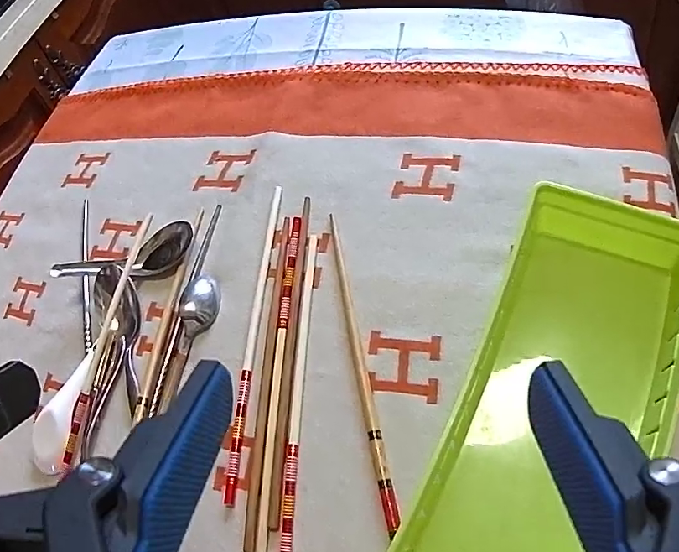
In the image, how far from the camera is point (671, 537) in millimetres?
60

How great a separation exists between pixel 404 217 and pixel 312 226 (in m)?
0.069

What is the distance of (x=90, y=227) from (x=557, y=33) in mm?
492

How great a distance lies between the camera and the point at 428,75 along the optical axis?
0.434 metres

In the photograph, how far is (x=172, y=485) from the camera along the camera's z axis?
0.089 meters

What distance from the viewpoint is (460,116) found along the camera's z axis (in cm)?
40.3

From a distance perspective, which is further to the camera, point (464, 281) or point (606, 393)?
point (464, 281)

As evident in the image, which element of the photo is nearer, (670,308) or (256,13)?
(670,308)

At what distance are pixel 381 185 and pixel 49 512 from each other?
342 mm

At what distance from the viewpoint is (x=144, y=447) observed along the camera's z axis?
3.65 inches

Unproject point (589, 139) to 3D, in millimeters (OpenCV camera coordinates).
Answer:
(199, -107, 365)

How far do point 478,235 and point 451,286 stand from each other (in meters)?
0.044

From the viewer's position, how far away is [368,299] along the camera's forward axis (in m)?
0.343

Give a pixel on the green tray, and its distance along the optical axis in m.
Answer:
(594, 325), 0.295 m

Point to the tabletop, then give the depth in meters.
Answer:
(461,24), 0.471 meters

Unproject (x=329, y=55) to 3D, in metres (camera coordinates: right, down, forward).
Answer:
(-0.013, -0.221, 0.484)

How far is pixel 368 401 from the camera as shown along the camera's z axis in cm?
30.6

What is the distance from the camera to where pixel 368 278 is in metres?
0.351

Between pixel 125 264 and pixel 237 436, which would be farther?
pixel 125 264
